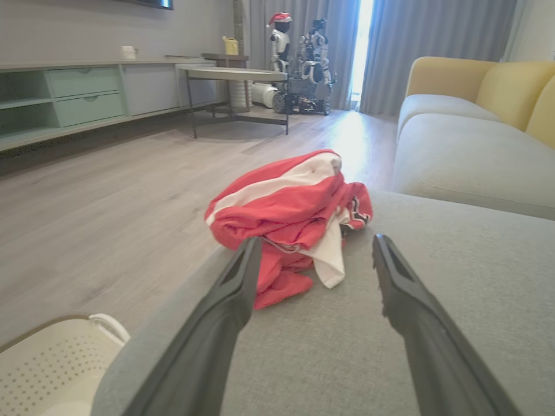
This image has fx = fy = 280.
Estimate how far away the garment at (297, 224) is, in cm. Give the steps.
True span ~ 15.6 cm
Edges: (263, 166), (333, 286)
Span in the image = sqrt((333 - 263)**2 + (286 - 166)**2) = 139 px
Depth = focal length * true span / span in the image = 280 * 15.6 / 139 = 31.4 cm
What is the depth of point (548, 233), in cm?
40.5
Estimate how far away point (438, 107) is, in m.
1.819
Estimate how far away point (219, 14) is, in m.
2.939
